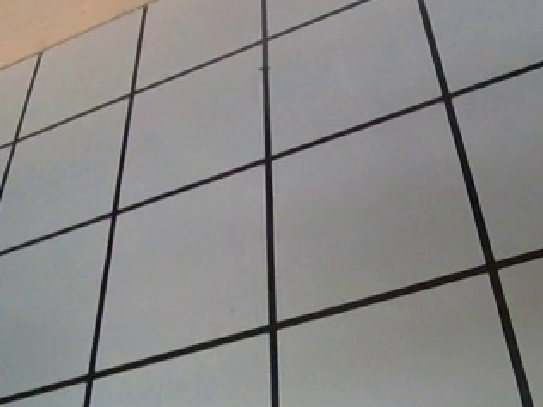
Input: Depth estimate for the surface at (33, 88), please. Report lengths in inches.
Output: 20.6in
Input: does the surface at (359, 155) exceed 8in in distance from the camera
Reply YES or NO.
Output: YES
Input: depth of the surface at (341, 230)
Report lengths in inches.
Output: 12.4in
